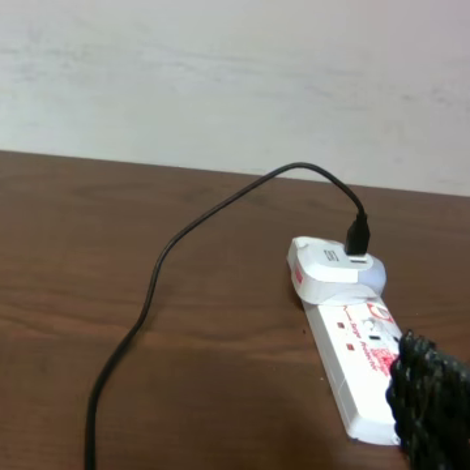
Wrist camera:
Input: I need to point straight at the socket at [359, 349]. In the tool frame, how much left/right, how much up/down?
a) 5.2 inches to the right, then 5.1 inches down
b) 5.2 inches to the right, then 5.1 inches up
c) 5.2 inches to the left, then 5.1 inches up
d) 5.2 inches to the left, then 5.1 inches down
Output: a
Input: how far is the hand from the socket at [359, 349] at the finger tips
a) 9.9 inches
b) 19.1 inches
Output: a
